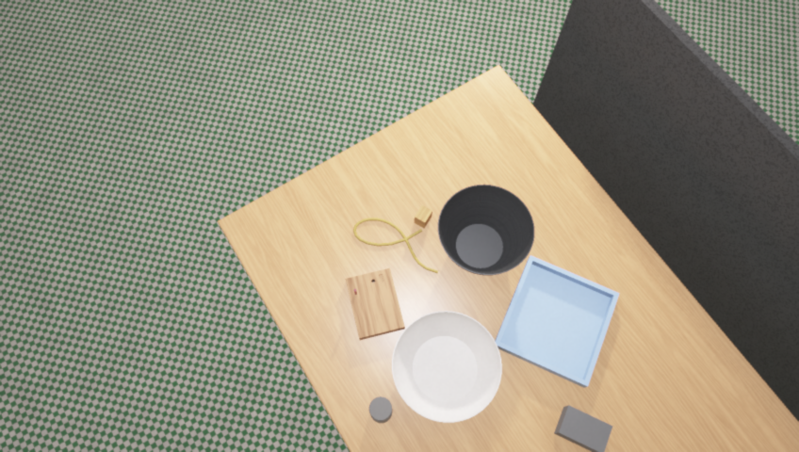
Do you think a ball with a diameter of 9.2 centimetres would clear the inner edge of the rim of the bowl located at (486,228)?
yes
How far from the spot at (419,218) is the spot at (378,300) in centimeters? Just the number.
16.9
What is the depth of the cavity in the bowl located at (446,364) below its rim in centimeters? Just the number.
3.9
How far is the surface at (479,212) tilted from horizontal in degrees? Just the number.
63
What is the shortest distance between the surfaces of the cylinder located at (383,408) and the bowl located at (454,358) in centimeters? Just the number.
2.1
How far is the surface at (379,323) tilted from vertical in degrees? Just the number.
90
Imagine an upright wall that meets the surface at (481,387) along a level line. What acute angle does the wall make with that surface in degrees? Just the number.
45
